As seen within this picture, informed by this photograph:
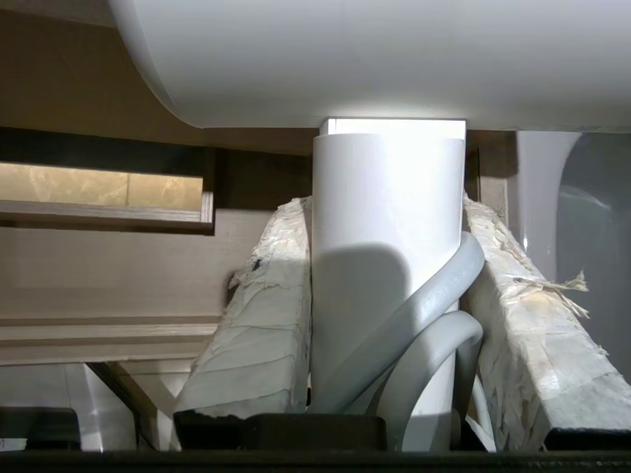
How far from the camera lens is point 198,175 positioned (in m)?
0.799

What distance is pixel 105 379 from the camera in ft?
2.541

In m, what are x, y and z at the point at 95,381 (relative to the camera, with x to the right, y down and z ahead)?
(-0.376, 0.250, 0.753)

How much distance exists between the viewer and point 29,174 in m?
0.735

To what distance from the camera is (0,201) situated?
59.8 centimetres

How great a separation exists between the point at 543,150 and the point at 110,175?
722 mm

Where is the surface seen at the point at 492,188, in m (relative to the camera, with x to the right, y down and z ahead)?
(0.260, -0.070, 0.593)

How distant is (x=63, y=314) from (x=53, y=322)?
0.018m

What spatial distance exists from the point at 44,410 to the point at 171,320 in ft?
0.783

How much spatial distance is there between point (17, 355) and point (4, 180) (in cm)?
30.1

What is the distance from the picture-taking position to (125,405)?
769mm

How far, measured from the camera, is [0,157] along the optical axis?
72.6 centimetres

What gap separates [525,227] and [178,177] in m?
0.599

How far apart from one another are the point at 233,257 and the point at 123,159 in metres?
0.258

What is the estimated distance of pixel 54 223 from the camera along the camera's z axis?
699 mm

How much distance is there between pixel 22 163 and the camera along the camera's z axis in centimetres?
73.5

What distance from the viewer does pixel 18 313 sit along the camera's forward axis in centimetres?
69.4

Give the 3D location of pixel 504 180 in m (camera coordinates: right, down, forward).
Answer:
(0.280, -0.083, 0.597)
